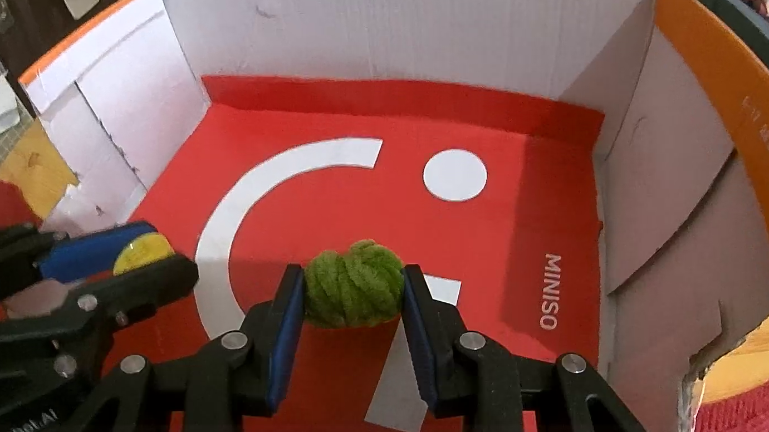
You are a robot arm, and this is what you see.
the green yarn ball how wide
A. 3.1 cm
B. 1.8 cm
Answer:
A
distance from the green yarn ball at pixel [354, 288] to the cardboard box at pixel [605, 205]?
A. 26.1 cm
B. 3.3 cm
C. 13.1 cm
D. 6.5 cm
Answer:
C
